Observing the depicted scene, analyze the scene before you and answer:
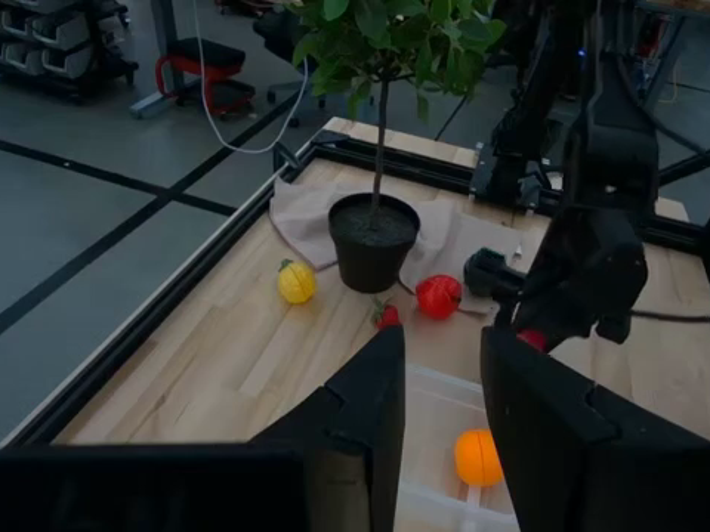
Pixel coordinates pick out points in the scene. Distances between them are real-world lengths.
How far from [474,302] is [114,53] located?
10.088 feet

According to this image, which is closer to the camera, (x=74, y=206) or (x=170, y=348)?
(x=170, y=348)

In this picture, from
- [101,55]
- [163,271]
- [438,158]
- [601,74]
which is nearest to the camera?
[601,74]

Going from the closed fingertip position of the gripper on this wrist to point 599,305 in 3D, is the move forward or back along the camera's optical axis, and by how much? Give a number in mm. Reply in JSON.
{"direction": "forward", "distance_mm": 299}

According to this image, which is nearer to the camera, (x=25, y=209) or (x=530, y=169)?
(x=530, y=169)

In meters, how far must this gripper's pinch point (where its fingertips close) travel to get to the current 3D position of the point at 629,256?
0.333

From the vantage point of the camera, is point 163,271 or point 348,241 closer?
point 348,241

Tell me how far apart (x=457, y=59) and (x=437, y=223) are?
350 mm

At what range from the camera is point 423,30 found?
16.28 inches

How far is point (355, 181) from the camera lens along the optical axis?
878mm

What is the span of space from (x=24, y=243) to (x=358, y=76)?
6.367ft

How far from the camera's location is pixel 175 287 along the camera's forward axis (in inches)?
24.81

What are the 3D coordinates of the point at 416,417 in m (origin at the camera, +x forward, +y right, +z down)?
(0.522, 0.068, 0.167)

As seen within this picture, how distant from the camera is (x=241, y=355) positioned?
57.2 cm

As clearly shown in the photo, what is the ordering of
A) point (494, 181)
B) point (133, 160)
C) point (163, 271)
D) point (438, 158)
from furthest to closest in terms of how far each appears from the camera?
point (133, 160), point (163, 271), point (438, 158), point (494, 181)

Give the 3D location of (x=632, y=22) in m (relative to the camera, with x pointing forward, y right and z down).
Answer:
(0.437, 0.267, -0.235)

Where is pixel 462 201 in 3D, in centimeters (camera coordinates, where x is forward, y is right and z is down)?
(85.5, 19.5, -11.6)

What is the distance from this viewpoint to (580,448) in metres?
0.058

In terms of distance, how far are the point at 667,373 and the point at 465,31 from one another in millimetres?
495

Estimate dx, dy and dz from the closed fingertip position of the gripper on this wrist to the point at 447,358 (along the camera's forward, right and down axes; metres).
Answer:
(0.479, 0.095, 0.095)

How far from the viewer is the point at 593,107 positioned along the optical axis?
40.7 cm

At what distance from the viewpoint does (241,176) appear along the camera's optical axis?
2410mm

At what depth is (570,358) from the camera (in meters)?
0.594

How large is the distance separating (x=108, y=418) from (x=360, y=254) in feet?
1.052

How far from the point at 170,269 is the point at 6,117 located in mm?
1590

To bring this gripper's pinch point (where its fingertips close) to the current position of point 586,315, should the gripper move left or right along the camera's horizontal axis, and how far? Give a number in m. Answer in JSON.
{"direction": "right", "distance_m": 0.193}

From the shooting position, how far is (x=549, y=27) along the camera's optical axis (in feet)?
1.872
